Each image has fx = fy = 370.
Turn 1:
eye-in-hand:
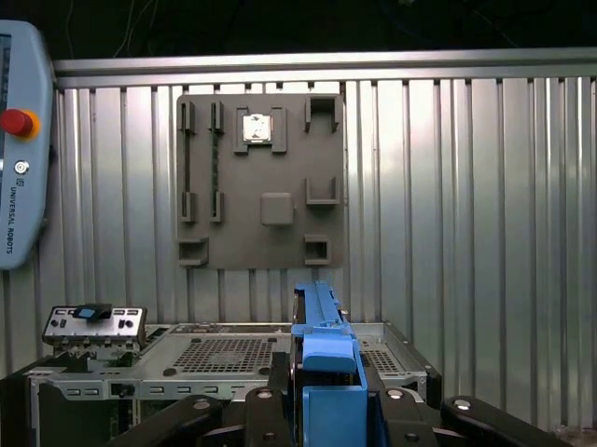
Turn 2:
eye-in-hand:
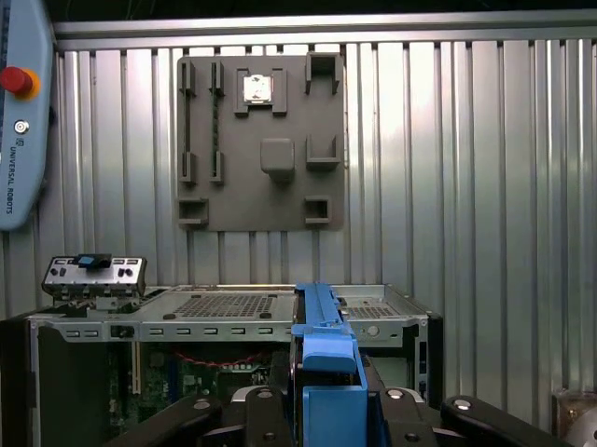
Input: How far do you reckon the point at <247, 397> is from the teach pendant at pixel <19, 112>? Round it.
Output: 49 centimeters
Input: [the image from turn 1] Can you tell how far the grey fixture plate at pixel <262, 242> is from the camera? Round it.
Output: 46 centimeters
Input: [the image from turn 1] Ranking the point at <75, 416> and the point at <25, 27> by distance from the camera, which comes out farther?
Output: the point at <25, 27>
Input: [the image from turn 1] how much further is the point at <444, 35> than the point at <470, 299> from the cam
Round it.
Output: 83 centimeters
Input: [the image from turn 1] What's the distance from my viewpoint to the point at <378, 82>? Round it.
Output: 47 centimeters
